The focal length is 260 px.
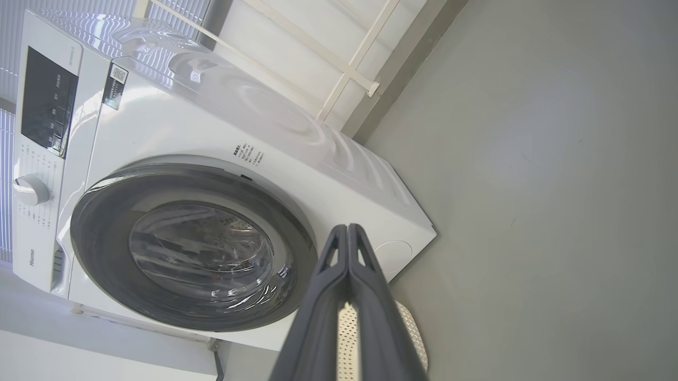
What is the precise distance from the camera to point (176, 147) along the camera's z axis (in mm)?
358

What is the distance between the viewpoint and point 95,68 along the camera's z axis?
0.312m

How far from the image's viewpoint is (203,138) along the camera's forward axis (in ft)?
1.178

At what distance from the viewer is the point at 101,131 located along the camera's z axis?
33.9cm

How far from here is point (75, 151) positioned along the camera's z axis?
34.1cm

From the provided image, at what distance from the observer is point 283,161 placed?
387 mm

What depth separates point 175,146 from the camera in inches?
14.06

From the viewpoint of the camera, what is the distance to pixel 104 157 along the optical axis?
349 millimetres

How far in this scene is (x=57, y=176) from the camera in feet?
1.152
